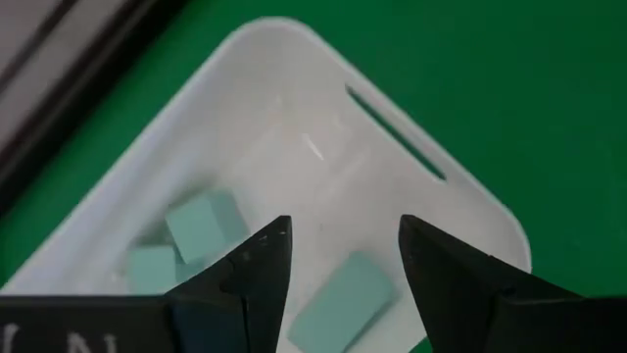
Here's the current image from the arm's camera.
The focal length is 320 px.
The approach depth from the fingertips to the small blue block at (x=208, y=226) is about 0.062 metres.
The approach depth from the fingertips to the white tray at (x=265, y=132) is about 0.104 metres.
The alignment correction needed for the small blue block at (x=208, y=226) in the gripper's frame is 0.071 metres to the left and 0.031 metres down.
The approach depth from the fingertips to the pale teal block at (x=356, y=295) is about 0.050 metres.
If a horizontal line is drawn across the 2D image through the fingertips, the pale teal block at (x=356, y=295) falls below it.
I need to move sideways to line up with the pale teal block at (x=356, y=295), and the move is 0.012 metres to the right.
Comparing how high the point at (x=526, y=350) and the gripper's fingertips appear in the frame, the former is lower.
